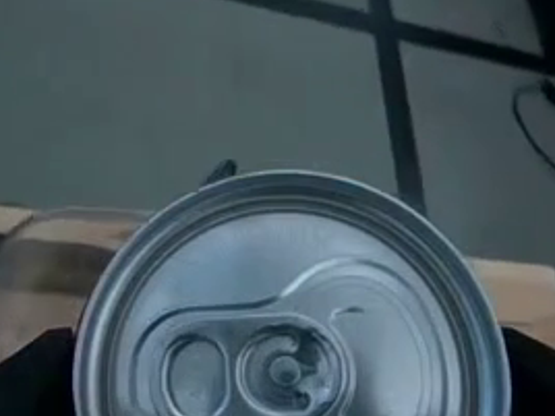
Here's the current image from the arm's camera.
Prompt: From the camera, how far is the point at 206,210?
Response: 9 centimetres

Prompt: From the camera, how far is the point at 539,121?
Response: 177 centimetres

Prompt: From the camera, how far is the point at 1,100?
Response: 112 centimetres

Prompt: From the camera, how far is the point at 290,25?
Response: 150 centimetres

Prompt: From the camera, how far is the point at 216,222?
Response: 9 centimetres

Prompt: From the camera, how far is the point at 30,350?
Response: 9 centimetres

